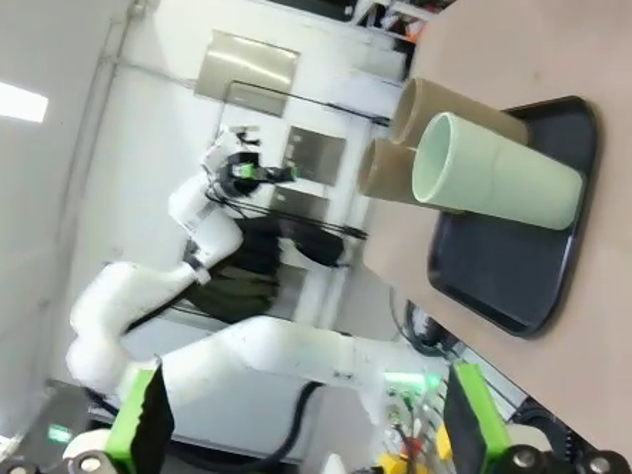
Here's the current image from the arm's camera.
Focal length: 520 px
I want the one farther from the camera, the point at column 313, row 437 or the point at column 207, row 260.
Answer:
point at column 313, row 437
which is nearer, the point at column 498, row 440 or the point at column 207, row 114
Answer:
point at column 498, row 440
Checking: how far is the point at column 430, row 56 from my camera right now, in centimeters? No need to be exact. Just the number.
Answer:
106
Am I right that the point at column 455, row 143 is closer to the camera than the point at column 197, row 50, or not? Reply YES or NO.
Answer:
YES
Report the point-to-point distance between the point at column 313, row 437 and the point at column 455, row 143. Use centimeters. No need to be exact. Just the number.
Answer:
424
